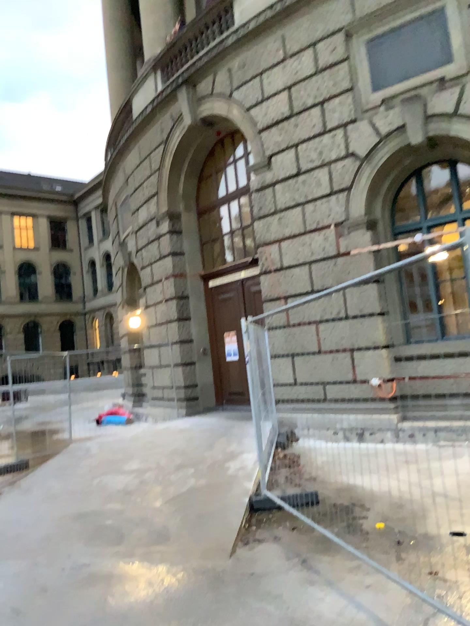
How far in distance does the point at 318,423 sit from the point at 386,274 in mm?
1534

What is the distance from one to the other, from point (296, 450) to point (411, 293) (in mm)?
2262

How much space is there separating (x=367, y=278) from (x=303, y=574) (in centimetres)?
207

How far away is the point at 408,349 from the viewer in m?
2.77

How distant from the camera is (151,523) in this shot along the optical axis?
15.6 ft

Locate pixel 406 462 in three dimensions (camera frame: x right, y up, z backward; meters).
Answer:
(0.97, -0.88, -2.93)

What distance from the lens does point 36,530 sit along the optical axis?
15.4ft

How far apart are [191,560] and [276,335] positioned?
2.02 meters

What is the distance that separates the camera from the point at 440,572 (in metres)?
3.07

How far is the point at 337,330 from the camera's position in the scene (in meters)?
3.63

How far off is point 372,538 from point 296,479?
1.33 metres

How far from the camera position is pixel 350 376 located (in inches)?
136

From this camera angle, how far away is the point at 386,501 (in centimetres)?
313

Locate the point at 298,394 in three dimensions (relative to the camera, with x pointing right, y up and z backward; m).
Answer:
(0.54, -0.74, -4.37)

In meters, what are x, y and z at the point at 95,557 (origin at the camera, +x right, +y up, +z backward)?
(-1.09, -1.98, -4.10)

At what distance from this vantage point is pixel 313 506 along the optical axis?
13.9 ft

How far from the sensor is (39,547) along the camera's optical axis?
14.2 ft
